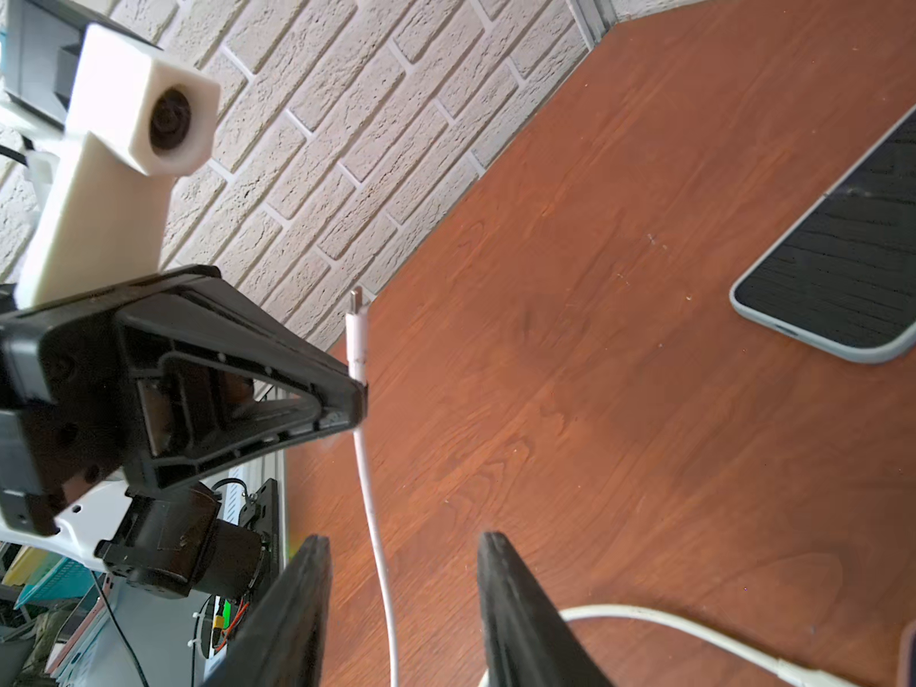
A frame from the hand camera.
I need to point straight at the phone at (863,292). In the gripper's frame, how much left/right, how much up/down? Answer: Right by 0.224 metres, up by 0.022 metres.
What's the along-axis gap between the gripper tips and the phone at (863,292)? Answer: 0.118 metres.
